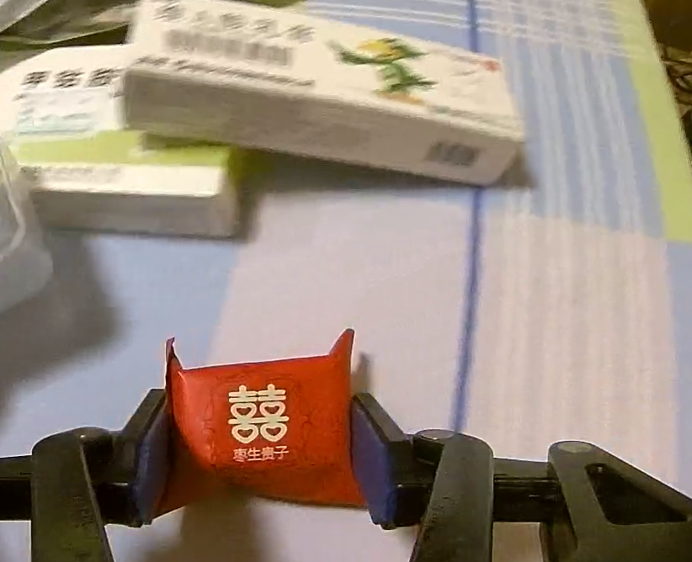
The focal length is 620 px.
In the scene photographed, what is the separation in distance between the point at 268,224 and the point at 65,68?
0.328 feet

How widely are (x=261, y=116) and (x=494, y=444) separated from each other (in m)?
0.12

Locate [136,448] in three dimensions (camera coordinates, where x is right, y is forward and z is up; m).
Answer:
(-0.037, 0.105, -0.030)

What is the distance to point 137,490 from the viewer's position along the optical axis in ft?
0.32

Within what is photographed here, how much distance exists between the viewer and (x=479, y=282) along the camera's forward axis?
20.1cm

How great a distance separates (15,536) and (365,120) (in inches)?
6.36

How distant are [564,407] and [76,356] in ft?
0.50

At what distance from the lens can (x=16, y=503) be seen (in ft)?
0.26

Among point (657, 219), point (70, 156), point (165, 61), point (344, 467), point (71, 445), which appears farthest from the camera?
point (657, 219)

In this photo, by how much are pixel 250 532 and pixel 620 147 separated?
19.4 cm

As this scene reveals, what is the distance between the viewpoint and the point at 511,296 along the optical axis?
19.9 cm

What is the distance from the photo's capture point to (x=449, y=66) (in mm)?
203

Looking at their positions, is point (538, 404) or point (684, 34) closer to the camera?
point (538, 404)

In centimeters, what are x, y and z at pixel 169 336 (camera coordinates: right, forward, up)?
(-5.4, 18.9, -1.7)

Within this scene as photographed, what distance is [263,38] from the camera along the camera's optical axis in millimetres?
183

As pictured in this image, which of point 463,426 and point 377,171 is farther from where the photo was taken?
point 377,171

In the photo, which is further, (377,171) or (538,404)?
(377,171)

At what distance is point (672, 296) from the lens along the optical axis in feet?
0.66

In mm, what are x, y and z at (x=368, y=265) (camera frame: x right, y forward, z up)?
(7, 202, 5)

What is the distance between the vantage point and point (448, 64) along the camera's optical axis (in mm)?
204

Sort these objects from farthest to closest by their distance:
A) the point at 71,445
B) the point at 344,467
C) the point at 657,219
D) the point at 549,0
the point at 549,0, the point at 657,219, the point at 344,467, the point at 71,445

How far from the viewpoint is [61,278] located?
19.7cm

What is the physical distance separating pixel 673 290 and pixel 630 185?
4.5 centimetres
